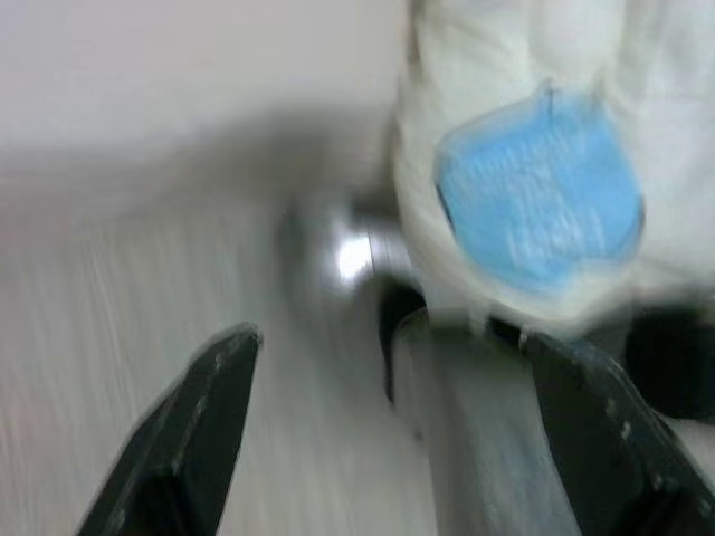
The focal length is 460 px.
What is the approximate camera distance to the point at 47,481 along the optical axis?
60.1 centimetres

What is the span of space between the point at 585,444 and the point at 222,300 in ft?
1.985

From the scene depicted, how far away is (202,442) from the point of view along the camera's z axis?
0.075m

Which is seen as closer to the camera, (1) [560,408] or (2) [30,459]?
(1) [560,408]

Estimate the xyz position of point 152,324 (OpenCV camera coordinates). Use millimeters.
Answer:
(-291, 83, 628)

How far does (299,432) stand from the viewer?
2.113 feet

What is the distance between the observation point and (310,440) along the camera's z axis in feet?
2.122

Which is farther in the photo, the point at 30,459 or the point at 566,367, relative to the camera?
the point at 30,459

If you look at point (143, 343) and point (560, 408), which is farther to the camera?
point (143, 343)

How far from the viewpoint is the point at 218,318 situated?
639 millimetres

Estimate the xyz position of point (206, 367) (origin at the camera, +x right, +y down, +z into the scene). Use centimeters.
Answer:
(-2.7, 1.8, 7.9)

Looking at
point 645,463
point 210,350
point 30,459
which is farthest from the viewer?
point 30,459

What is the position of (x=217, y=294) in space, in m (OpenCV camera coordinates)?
(-0.204, 0.041, 0.640)

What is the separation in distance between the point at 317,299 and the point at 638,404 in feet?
1.902

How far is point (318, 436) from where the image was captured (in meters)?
0.649

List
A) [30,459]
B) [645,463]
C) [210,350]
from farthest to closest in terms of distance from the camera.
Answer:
[30,459] → [210,350] → [645,463]

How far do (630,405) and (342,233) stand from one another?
1.845 ft

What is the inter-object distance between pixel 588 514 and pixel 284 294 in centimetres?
58.1

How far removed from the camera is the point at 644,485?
0.216ft

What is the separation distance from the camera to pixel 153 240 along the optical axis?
625 mm

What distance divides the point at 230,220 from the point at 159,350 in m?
0.206

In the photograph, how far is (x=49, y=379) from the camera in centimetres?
60.6

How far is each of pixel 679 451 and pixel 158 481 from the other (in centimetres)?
7.9
